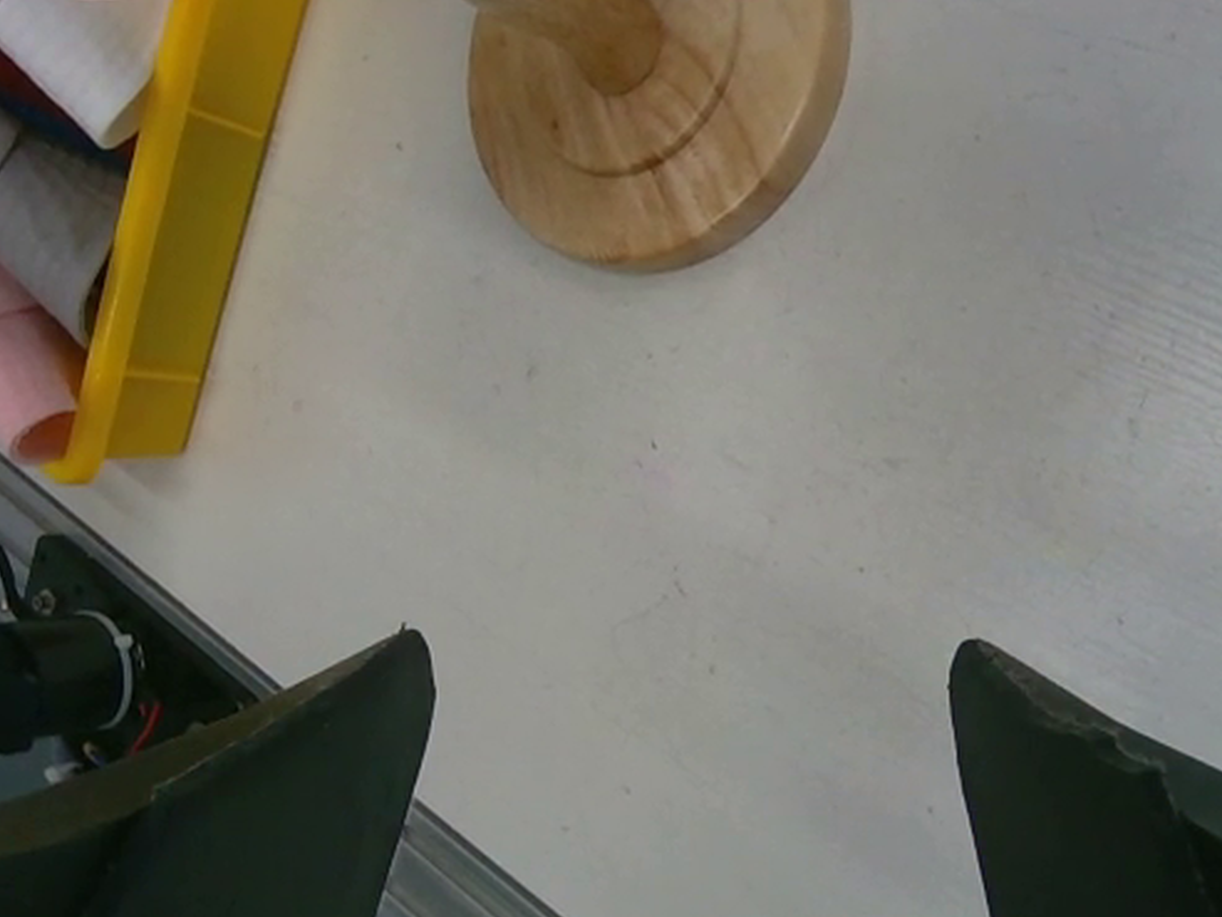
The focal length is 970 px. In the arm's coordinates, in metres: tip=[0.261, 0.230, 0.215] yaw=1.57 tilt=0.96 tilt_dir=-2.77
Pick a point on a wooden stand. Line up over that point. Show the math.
Wooden stand: pixel (655, 80)
Going straight down, the gripper lands at: (983, 595)
Error right in the image: about -0.107 m
Error up in the image: about 0.179 m
Image right, in the arm's axes = (cos(yaw), sin(yaw)) = (cos(1.57), sin(1.57)) = (0.001, 1.000)
Image up, in the arm's axes = (-sin(yaw), cos(yaw)) = (-1.000, 0.001)
Move = error right * image right + error up * image up = -0.107 * (0.001, 1.000) + 0.179 * (-1.000, 0.001) = (-0.179, -0.107) m
Target = tip + move = (0.261, 0.230) + (-0.179, -0.107) = (0.082, 0.123) m
Length of the move = sqrt((-0.179)^2 + (-0.107)^2) = 0.209 m
Lined up to begin with (within 0.02 m)? 0.209 >= 0.02, so no
